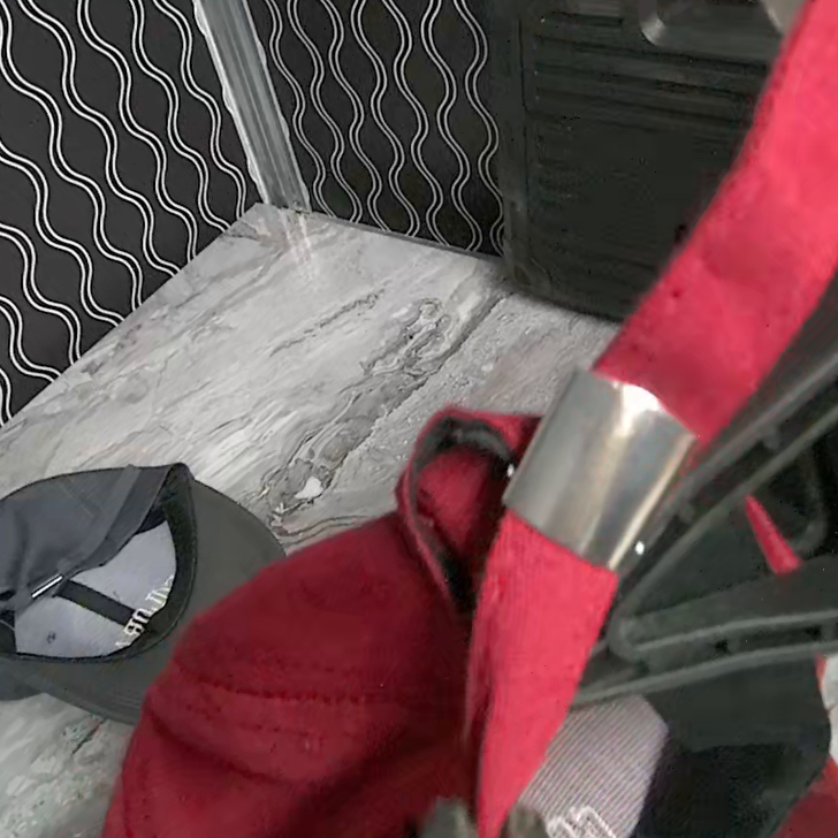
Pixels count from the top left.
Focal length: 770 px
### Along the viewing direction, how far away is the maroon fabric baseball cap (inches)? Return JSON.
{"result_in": 5.1}

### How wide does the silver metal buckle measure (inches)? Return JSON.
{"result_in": 0.7}

